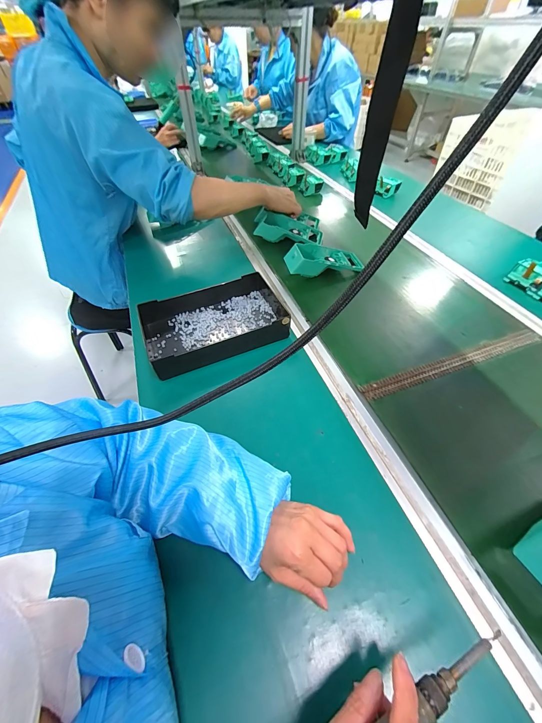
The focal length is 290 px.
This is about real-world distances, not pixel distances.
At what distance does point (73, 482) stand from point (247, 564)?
180 millimetres

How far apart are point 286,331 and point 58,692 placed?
48.6cm

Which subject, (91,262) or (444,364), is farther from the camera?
(91,262)

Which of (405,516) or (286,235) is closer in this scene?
(405,516)

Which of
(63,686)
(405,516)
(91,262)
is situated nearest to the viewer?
(63,686)

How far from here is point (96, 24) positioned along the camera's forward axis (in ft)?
1.98

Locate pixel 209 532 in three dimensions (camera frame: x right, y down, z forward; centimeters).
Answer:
(-6.6, 18.3, 30.9)

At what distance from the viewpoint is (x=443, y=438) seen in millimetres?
438

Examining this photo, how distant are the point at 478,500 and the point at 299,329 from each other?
15.21 inches

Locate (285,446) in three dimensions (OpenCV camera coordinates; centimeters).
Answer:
(2.1, 12.5, 42.4)

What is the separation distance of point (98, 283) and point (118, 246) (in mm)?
126

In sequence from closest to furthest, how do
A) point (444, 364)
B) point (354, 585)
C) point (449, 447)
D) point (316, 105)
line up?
1. point (354, 585)
2. point (449, 447)
3. point (444, 364)
4. point (316, 105)

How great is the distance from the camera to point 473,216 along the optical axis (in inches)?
40.85

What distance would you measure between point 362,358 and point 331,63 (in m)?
1.55

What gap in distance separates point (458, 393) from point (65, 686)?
1.812ft

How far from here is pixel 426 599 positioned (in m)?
0.31

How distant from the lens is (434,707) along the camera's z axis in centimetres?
21.0

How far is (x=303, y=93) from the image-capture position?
116.5 cm

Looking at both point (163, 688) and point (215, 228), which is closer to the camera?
point (163, 688)

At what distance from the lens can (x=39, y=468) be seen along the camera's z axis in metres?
0.22

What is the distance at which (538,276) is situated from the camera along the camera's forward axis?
632 millimetres

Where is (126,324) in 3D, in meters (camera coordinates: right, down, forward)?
(-0.519, -0.132, 1.036)

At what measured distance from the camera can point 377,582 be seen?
0.32 meters
